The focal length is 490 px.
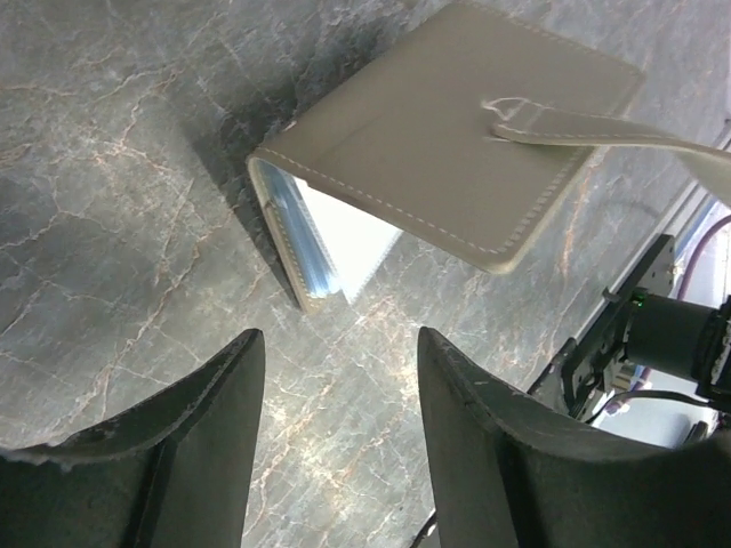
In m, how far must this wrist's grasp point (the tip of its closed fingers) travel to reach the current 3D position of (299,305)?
0.05

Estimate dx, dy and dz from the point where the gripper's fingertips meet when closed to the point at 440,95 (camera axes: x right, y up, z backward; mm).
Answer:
(31, 74, -5)

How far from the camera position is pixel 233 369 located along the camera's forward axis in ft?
0.35

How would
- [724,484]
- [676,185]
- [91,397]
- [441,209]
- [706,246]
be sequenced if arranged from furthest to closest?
[706,246], [676,185], [91,397], [441,209], [724,484]

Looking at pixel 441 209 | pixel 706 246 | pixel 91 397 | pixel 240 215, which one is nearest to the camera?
pixel 441 209

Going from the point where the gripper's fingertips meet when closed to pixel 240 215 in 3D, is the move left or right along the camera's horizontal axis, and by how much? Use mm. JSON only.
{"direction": "left", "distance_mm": 36}

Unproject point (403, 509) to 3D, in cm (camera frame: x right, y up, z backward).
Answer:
(2.2, -13.5, -28.2)

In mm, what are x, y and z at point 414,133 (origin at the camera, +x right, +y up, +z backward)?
(14, 41, -145)

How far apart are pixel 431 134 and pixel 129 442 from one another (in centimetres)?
11.2

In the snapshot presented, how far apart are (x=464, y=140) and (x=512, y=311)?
0.19 meters

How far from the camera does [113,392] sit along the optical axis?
0.15 meters

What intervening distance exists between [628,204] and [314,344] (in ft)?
1.04

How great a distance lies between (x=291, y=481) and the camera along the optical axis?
0.22m

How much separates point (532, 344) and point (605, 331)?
0.338ft

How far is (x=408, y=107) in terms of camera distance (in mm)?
151

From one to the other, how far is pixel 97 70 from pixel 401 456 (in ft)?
0.74

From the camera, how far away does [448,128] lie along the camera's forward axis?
0.15 metres

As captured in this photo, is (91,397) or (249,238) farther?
(249,238)

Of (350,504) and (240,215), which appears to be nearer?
(240,215)

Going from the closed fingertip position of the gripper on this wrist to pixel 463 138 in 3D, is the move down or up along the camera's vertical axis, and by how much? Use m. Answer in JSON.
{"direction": "up", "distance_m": 0.058}

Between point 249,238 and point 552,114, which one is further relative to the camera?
point 249,238

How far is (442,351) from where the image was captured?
11.9 centimetres

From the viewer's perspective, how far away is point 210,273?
169 mm

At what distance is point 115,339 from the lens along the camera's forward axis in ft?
0.50

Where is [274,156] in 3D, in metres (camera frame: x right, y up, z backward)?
(-0.027, 0.034, -0.143)

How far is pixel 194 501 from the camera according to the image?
0.08 metres

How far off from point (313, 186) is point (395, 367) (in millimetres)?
134
